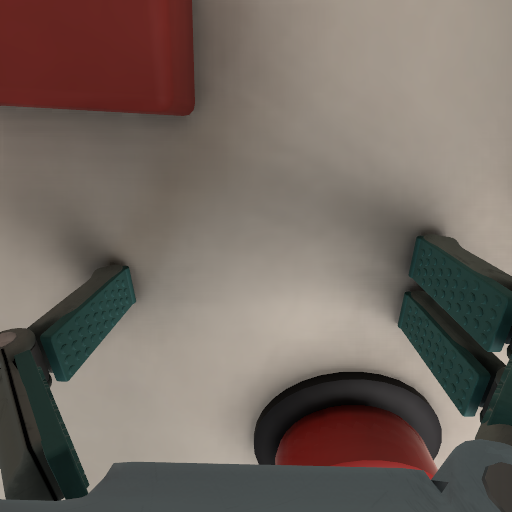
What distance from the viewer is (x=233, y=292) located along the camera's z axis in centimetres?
13.2

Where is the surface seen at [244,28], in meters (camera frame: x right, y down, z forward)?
(-0.004, -0.072, 0.093)

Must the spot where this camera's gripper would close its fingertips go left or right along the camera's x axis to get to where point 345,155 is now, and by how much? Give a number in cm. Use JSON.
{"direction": "right", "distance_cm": 2.8}

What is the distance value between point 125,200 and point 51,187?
0.029m

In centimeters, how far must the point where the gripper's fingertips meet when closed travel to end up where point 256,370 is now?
5.2

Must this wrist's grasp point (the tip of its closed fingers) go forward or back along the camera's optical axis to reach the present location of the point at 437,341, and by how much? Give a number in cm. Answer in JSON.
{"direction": "back", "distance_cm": 2.5}

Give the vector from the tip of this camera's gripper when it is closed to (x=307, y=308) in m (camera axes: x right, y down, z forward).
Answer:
(0.019, 0.012, 0.005)

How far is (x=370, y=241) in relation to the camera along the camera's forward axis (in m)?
0.120

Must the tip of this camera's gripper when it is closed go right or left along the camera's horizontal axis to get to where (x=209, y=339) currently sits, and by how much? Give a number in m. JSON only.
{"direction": "left", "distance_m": 0.027}

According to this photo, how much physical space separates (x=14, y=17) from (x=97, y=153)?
0.150 ft

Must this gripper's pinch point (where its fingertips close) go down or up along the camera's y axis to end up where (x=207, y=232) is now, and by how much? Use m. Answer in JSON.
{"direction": "up", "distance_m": 0.022}

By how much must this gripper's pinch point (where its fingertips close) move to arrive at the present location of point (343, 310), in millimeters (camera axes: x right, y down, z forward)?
(35, 13, 5)

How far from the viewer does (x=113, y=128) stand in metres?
0.106

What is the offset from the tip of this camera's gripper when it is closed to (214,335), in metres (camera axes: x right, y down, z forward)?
(-0.025, 0.027, 0.013)

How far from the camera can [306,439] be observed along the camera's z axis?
5.47 inches

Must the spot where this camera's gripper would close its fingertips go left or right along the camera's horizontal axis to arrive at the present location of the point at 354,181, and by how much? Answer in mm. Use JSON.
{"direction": "right", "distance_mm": 33}

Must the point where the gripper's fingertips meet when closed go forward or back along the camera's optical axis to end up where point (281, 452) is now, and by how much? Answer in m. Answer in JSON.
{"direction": "forward", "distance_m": 0.019}

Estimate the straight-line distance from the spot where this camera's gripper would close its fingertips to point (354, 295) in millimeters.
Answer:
40

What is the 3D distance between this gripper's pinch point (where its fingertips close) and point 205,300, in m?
0.029

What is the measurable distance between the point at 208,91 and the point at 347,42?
47 millimetres
